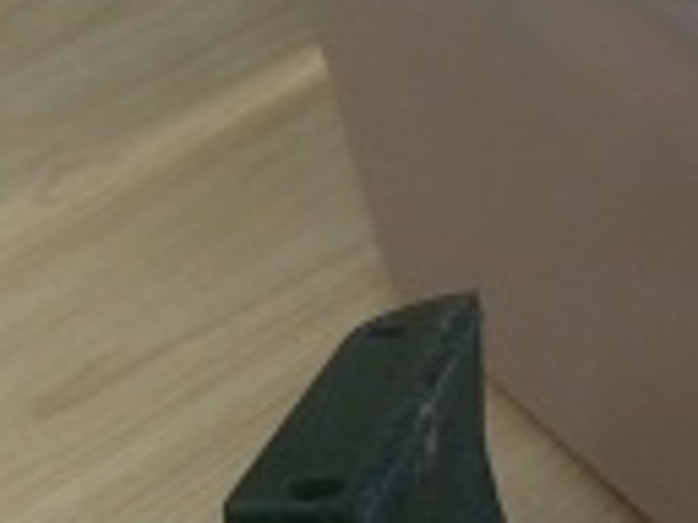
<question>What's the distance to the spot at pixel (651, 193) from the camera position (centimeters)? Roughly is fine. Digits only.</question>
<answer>14</answer>
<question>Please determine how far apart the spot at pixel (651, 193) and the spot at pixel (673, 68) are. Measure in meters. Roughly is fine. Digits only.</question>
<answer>0.03</answer>
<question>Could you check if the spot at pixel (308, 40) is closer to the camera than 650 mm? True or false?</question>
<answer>true</answer>
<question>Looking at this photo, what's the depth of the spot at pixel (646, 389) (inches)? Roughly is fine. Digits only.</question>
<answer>7</answer>
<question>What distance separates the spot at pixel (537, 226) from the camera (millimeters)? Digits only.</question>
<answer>178</answer>
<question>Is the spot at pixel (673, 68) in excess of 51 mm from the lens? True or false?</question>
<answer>true</answer>
